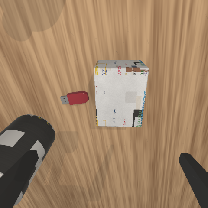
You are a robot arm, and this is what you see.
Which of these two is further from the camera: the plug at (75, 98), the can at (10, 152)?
The plug is further away.

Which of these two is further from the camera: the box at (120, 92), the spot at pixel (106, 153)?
The spot at pixel (106, 153) is further away.

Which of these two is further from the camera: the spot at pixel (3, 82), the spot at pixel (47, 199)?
The spot at pixel (47, 199) is further away.

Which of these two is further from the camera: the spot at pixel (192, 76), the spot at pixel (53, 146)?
The spot at pixel (53, 146) is further away.

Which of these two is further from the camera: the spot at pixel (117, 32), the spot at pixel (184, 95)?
The spot at pixel (184, 95) is further away.

